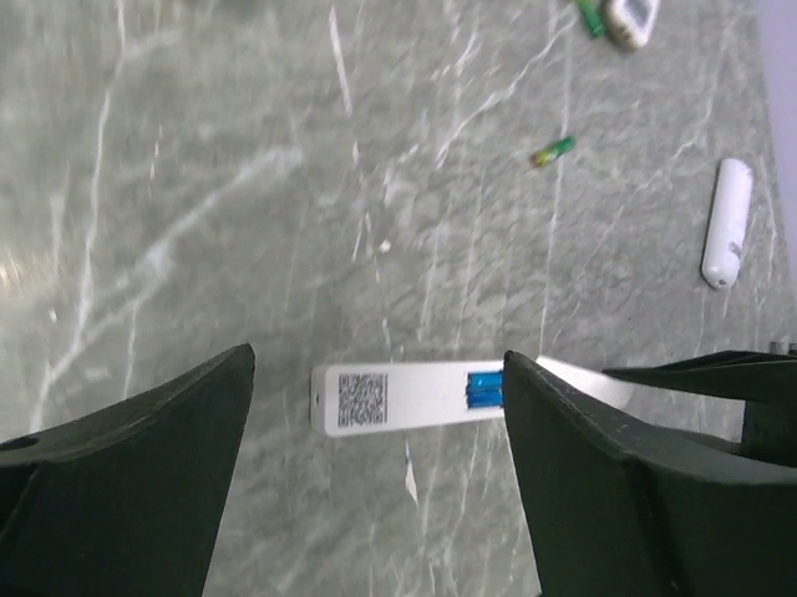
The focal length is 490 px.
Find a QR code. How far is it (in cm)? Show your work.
Location: (361, 392)
Endpoints: (362, 424), (363, 374)
Apparent span = √((363 − 362)² + (424 − 374)²) = 50 px
Physical span ≈ 2.5 cm
Distance = focal length × physical span ÷ apparent span = 490 × 2.5 ÷ 50 = 24.5 cm
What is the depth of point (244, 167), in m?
0.244
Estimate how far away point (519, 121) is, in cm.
35.4
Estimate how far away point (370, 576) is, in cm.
26.9
